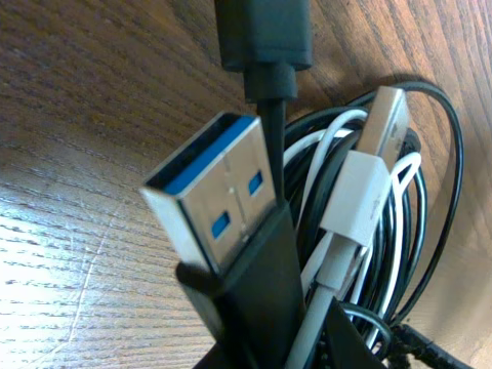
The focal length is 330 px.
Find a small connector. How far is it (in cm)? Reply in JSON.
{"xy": [206, 191], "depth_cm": 4.6}
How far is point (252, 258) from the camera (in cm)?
5.4
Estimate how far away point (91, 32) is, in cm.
7.2
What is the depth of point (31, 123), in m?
0.07
